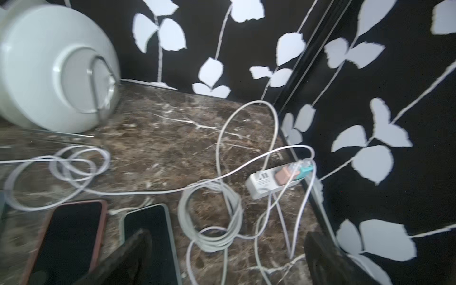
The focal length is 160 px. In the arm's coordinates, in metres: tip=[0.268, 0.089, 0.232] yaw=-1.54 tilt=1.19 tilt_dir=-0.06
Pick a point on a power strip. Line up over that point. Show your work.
Power strip: pixel (278, 182)
Going straight down, the gripper lands at: (195, 273)
Offset right in the image: about 0.169 m
Offset up in the image: about 0.163 m
Image right, in the arm's axes = (cos(yaw), sin(yaw)) = (cos(-1.54), sin(-1.54)) = (0.031, -1.000)
Image up, in the arm's axes = (-sin(yaw), cos(yaw)) = (1.000, 0.031)
Move = offset right * image right + offset up * image up = 0.169 * (0.031, -1.000) + 0.163 * (1.000, 0.031) = (0.168, -0.164) m
New position = tip + move = (0.268, 0.089) + (0.168, -0.164) = (0.436, -0.075) m
Length of the move = sqrt(0.168^2 + (-0.164)^2) = 0.235 m
Lined up before the move (within 0.02 m)? 0.235 >= 0.02, so no
